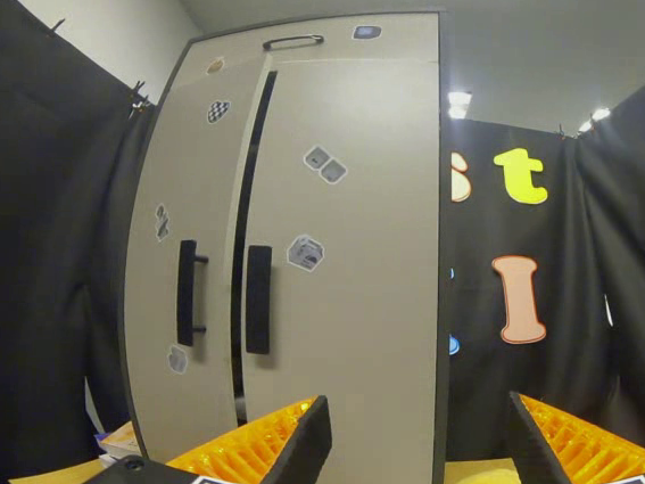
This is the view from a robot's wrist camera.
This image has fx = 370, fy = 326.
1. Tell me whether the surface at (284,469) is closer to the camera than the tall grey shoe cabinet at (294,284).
Yep
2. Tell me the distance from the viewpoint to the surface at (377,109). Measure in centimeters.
47.5 cm
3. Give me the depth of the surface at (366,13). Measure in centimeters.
57.6 cm
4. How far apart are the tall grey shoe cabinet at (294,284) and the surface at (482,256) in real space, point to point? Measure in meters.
0.830 m
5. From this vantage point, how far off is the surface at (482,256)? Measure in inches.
42.2 in
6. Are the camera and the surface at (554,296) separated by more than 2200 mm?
Nope
